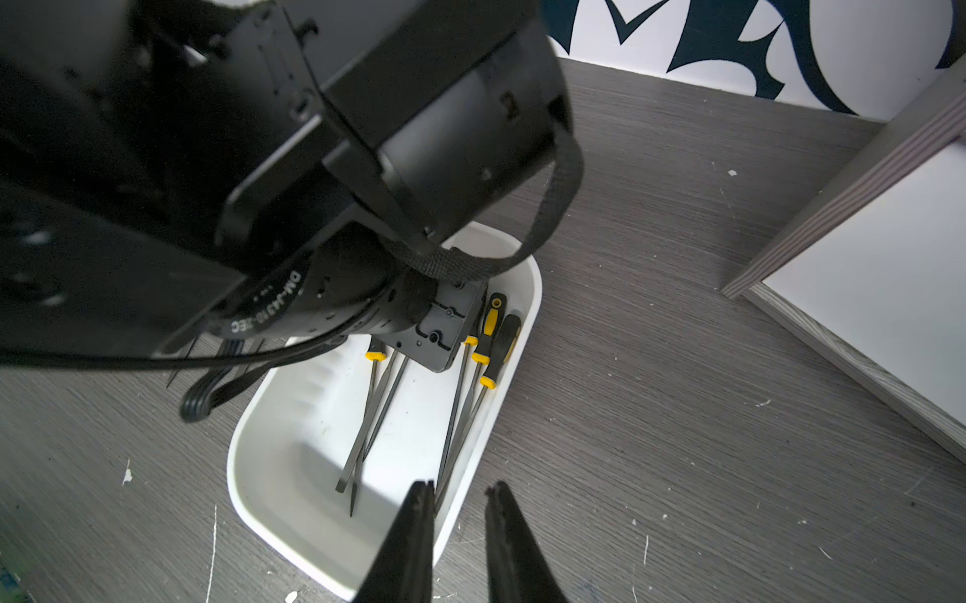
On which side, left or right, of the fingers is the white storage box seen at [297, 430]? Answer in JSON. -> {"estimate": "left"}
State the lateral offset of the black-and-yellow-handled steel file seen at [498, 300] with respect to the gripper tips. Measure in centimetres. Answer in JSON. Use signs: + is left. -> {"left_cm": -2.7}
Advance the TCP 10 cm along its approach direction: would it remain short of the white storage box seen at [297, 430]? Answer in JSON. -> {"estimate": true}
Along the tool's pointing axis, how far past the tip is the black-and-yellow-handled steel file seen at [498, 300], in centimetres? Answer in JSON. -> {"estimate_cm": 20.2}
